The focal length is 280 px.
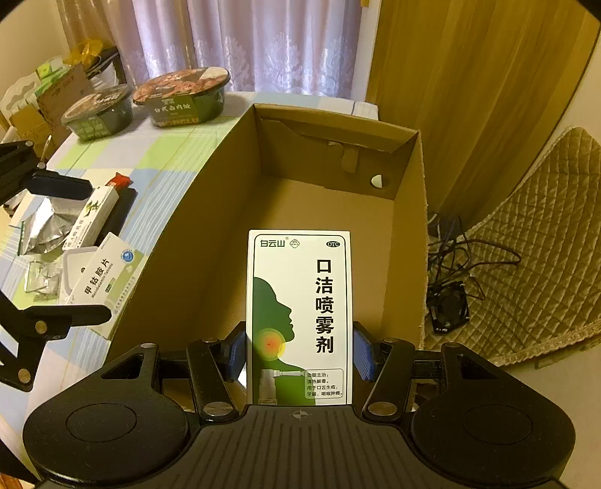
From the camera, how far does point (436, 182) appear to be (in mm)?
694

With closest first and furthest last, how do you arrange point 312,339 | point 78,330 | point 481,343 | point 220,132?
point 312,339
point 78,330
point 220,132
point 481,343

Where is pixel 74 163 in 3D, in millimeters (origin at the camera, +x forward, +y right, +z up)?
(457, -502, 218)

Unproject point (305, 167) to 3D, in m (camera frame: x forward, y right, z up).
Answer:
(0.383, 0.011, 0.130)

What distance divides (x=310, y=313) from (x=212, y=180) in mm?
207

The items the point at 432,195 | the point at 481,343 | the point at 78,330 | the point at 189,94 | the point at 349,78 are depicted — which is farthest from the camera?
the point at 349,78

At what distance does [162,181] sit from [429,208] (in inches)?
28.63

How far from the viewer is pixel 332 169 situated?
37.2cm

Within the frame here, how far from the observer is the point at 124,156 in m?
0.455

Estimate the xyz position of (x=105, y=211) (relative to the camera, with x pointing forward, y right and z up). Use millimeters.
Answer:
(355, -296, 75)

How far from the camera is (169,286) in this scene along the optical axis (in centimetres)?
23.2

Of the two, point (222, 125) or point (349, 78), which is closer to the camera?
point (222, 125)

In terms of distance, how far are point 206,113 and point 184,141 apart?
0.234 feet

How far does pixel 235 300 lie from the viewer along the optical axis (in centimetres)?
31.8

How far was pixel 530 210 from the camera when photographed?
0.477 metres

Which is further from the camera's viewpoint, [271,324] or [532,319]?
[532,319]

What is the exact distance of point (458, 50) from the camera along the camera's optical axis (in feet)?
1.200

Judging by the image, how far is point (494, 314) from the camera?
555 millimetres

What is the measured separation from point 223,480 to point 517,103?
2.434 feet

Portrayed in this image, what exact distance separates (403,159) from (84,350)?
48.3cm

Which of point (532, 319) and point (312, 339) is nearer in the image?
point (312, 339)

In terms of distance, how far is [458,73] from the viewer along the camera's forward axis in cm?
41.1

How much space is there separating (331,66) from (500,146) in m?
0.972
